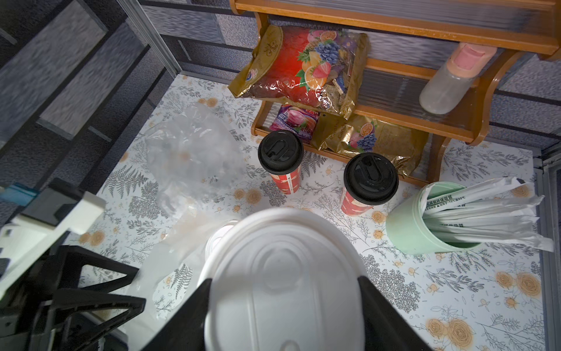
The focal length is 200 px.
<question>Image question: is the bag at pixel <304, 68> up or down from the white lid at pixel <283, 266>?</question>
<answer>Up.</answer>
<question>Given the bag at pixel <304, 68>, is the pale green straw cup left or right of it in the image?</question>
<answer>Right.</answer>
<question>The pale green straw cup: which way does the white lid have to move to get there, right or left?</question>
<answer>Right.</answer>
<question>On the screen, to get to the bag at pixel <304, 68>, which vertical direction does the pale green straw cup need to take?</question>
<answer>Up.</answer>
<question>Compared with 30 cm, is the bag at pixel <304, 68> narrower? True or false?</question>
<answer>True.</answer>
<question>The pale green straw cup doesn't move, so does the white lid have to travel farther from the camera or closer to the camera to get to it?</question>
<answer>Farther.</answer>
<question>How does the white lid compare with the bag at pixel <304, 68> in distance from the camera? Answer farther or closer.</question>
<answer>Closer.</answer>
